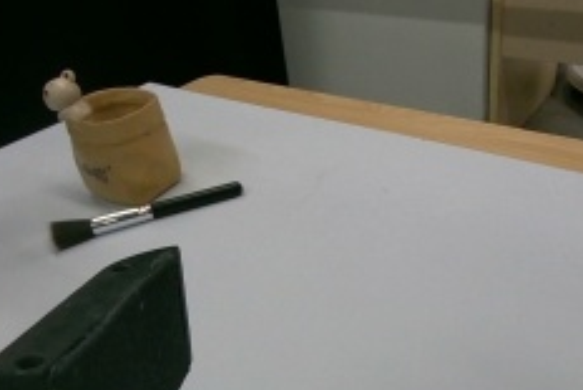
If the items were listed from top to bottom as they appear in the image, would the tan wooden cup near [124, 152] come after the makeup brush near [74, 230]?
no
Which way, left or right, should the robot turn its wrist to bring the makeup brush near [74, 230] to the middle of the picture?
left
